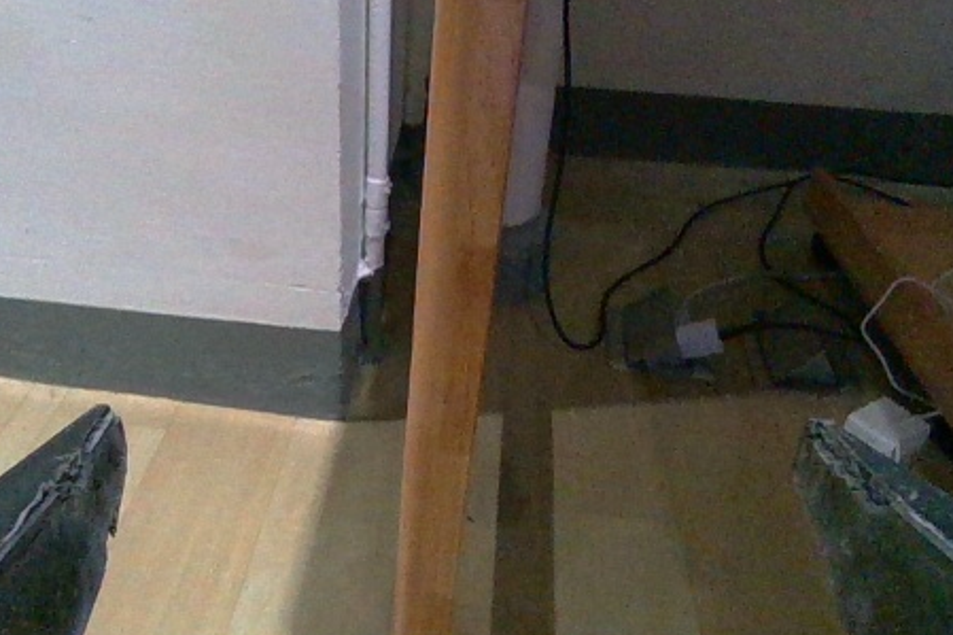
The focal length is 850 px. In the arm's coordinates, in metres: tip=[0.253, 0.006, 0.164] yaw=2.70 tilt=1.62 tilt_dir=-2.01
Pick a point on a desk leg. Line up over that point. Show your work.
Desk leg: at (470, 215)
Spot straight below the gripper: below the image
Offset right in the image ≈ 0.034 m
Offset up in the image ≈ 0.275 m
Image right, in the arm's axes = (cos(yaw), sin(yaw)) = (cos(2.70), sin(2.70)) = (-0.904, 0.427)
Image up, in the arm's axes = (-sin(yaw), cos(yaw)) = (-0.427, -0.904)
Move = offset right × image right + offset up × image up = 0.034 × (-0.904, 0.427) + 0.275 × (-0.427, -0.904) = (-0.148, -0.234) m
Target = tip + move = (0.253, 0.006) + (-0.148, -0.234) = (0.105, -0.228) m
Distance to move = √((-0.148)² + (-0.234)²) = 0.277 m
Lined up to begin with (within 0.02 m)? 0.277 ≥ 0.02, so no
